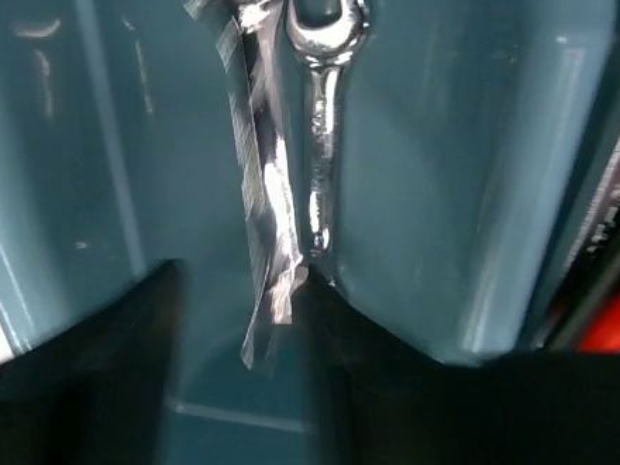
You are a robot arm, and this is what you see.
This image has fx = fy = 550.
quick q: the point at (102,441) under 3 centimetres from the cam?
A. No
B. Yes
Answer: A.
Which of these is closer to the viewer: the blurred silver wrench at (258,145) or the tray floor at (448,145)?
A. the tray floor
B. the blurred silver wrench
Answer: A.
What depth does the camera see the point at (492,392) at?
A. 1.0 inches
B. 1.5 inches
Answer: B.
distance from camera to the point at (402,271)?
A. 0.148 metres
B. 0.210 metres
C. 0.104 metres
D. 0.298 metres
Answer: B.
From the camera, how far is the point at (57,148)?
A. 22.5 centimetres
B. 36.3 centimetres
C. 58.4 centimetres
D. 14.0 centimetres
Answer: D.
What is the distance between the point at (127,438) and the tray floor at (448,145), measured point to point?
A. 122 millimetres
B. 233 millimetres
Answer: A.
